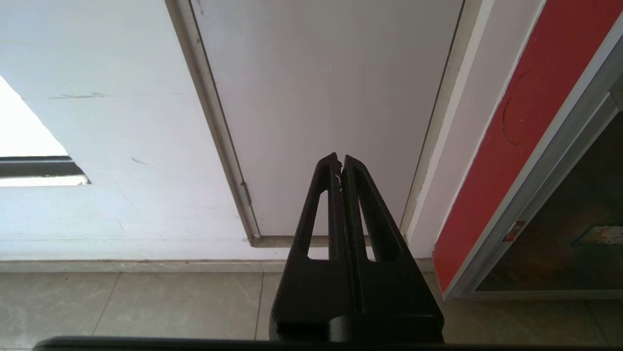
camera-to-spot at pixel (192, 54) distance (m) = 0.664
camera-to-tiled floor seen at (146, 306) distance (m) = 1.209
camera-to-spot at pixel (559, 319) distance (m) = 1.105
camera-to-spot at pixel (514, 126) distance (m) = 0.643
camera-to-spot at pixel (138, 215) distance (m) = 1.040
camera-to-spot at pixel (51, 161) distance (m) = 0.944
distance camera to the spot at pixel (233, 146) (m) = 0.857
